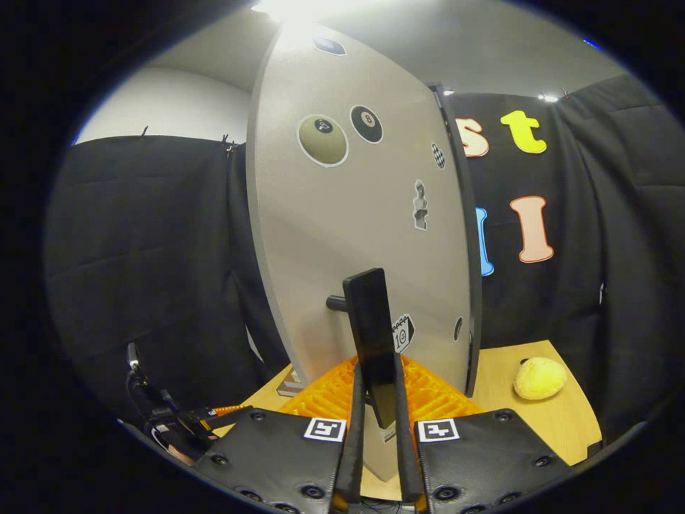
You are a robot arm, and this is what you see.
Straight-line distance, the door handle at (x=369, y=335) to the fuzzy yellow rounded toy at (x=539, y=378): 26 inches.
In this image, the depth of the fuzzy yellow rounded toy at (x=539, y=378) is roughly 14 inches.
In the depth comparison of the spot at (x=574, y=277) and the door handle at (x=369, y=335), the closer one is the door handle at (x=369, y=335).
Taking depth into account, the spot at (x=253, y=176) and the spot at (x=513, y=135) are 44 inches apart.
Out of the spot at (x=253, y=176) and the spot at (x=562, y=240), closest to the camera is the spot at (x=253, y=176).
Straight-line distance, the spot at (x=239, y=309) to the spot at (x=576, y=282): 63 inches.
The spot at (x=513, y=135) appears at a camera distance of 26 inches.
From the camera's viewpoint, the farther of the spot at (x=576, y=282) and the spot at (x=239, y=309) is the spot at (x=239, y=309).
